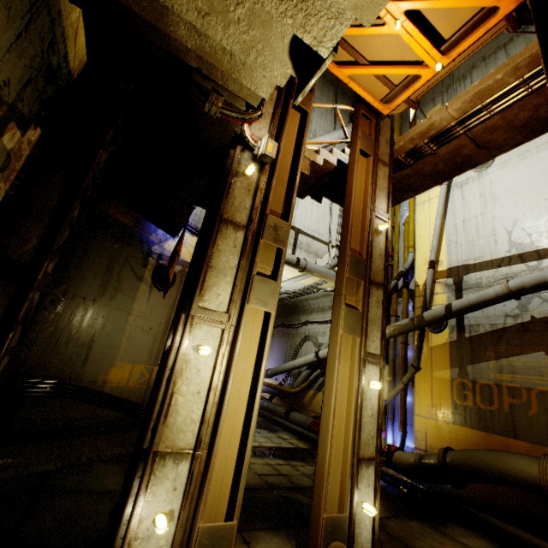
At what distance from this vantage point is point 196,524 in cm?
302

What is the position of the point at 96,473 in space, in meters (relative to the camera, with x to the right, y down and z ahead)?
(-3.58, 4.01, 5.52)

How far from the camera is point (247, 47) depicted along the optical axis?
212 cm

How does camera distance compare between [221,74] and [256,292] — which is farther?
[256,292]

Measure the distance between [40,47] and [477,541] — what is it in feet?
34.1

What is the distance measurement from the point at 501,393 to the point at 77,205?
11.1m

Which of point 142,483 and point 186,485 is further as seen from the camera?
point 186,485

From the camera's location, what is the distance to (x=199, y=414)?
3.32 m

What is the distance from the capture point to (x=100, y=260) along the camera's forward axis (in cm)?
647

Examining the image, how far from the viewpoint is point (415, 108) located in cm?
587

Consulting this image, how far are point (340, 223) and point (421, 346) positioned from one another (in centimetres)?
650

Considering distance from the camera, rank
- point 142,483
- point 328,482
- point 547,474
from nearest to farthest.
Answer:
point 142,483, point 328,482, point 547,474

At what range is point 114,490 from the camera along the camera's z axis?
16.4 ft

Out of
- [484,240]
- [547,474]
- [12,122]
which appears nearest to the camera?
[12,122]

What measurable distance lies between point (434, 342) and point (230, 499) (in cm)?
945

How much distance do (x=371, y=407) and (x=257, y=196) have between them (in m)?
4.00

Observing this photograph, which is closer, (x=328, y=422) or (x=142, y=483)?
(x=142, y=483)

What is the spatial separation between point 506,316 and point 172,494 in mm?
10101

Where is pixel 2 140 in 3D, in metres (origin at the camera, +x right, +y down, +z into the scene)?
(-2.44, -1.20, 2.47)

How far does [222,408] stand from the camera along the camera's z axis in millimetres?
3400

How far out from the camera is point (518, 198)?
367 inches

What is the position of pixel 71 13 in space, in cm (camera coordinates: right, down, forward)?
(-207, -267, 280)

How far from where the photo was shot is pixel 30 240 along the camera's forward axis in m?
2.87
